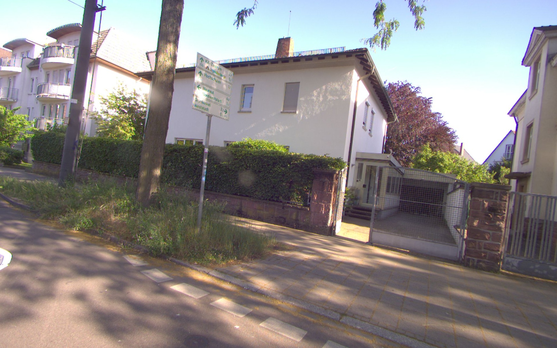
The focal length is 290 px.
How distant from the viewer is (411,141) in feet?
164

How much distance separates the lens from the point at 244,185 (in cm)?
935

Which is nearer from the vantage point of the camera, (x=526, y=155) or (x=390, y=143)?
(x=526, y=155)

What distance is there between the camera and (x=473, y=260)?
20.5 feet

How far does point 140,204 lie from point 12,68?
32770mm

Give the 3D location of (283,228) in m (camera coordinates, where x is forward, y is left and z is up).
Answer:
(8.20, -0.10, -1.28)

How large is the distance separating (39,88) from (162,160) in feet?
83.0

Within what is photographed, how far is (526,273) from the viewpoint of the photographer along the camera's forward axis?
236 inches

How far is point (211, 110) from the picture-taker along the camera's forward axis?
18.5 ft

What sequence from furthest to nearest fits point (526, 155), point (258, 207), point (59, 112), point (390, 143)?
point (390, 143), point (59, 112), point (526, 155), point (258, 207)

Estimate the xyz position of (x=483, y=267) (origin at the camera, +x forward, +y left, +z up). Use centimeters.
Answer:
(615, -438, -177)

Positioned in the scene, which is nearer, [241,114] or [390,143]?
[241,114]

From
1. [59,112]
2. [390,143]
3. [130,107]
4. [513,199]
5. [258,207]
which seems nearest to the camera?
[513,199]

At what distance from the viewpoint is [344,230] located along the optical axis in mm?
9238

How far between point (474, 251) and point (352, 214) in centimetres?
721

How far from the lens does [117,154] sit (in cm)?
1239

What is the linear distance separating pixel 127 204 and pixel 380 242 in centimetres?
615

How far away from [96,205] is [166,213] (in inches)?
76.1

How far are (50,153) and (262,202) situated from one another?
44.2 ft

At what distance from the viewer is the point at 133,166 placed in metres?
12.0

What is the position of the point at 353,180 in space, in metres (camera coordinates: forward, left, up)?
(14.74, -3.79, 0.05)

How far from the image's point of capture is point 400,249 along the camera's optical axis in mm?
7242
